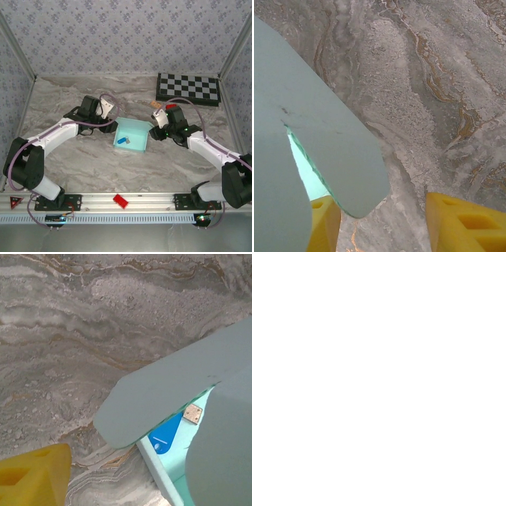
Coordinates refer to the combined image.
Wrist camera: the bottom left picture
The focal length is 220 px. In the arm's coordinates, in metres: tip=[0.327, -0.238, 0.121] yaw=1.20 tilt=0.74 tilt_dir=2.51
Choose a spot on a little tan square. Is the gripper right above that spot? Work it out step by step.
Little tan square: pixel (193, 413)
Where the gripper would land: (108, 444)
Error right in the image ≈ 0.082 m
Error up in the image ≈ 0.027 m
Image right, in the arm's axes = (cos(yaw), sin(yaw)) = (cos(1.20), sin(1.20)) = (0.362, 0.932)
Image up, in the arm's axes = (-sin(yaw), cos(yaw)) = (-0.932, 0.362)
Move = error right · image right + error up · image up = 0.082 · (0.362, 0.932) + 0.027 · (-0.932, 0.362) = (0.005, 0.086) m
Target = tip + move = (0.327, -0.238) + (0.005, 0.086) = (0.332, -0.152) m
Distance to move = √(0.005² + 0.086²) = 0.086 m
Lined up (within 0.02 m)? 0.086 ≥ 0.02, so no
